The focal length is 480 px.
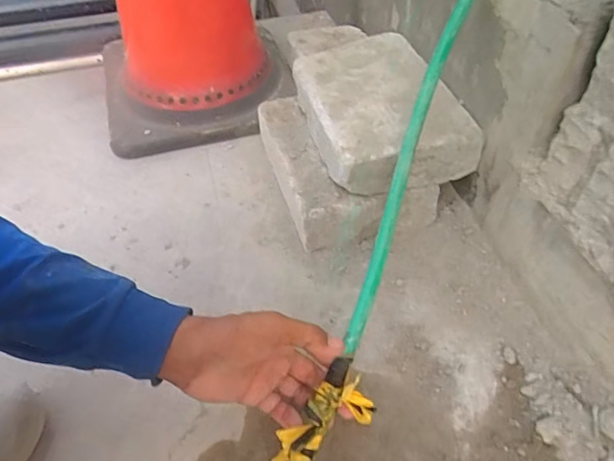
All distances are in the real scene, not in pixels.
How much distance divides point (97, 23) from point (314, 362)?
2.900 ft

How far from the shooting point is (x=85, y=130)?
872mm

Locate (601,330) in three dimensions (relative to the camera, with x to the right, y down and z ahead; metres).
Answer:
(0.301, 0.102, 0.486)

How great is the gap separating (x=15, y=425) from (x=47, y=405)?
1.89 inches

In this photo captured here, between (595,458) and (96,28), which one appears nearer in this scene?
(595,458)

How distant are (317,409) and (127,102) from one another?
0.68m

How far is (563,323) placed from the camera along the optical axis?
1.779ft

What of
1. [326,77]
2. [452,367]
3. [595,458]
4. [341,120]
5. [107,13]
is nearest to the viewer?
[595,458]

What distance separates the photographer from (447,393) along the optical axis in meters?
0.54

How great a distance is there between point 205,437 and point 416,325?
283mm

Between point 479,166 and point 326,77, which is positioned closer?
point 479,166

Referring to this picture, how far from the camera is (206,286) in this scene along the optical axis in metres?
0.64

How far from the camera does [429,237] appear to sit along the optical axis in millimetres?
688

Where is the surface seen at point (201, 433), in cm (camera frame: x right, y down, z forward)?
(-11.5, 22.1, 51.6)

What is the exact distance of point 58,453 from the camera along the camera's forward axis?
20.00 inches

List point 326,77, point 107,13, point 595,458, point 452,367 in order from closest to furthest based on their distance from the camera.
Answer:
point 595,458 → point 452,367 → point 326,77 → point 107,13

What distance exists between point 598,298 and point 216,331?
0.38 metres

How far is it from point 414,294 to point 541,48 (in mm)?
323

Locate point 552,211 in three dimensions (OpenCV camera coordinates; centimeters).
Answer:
(26.9, -2.1, 52.1)

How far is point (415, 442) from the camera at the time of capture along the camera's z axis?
507mm

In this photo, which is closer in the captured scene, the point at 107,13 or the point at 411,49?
the point at 411,49

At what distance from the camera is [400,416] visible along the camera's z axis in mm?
525

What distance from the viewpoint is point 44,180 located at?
790mm
